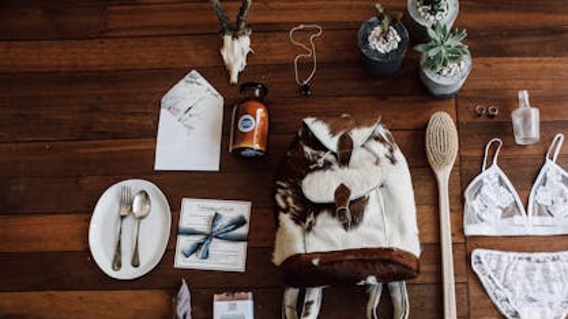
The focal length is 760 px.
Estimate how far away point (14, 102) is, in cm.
149.5
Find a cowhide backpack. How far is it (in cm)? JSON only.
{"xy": [346, 218], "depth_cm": 125.7}
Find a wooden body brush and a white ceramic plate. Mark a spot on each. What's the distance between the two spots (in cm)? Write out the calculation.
Wooden body brush: at (442, 172), depth ≈ 139.7 cm
White ceramic plate: at (146, 231), depth ≈ 140.3 cm
Difference across the image ≈ 55.3 cm
Depth difference = 140.3 - 139.7 = 0.6 cm
Straight-line distance = √(difference across the image² + depth difference²) = √(55.3² + 0.6²) = 55.3 cm
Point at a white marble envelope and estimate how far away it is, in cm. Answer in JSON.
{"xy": [190, 126], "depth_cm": 145.5}
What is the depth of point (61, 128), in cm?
147.6
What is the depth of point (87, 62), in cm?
150.6
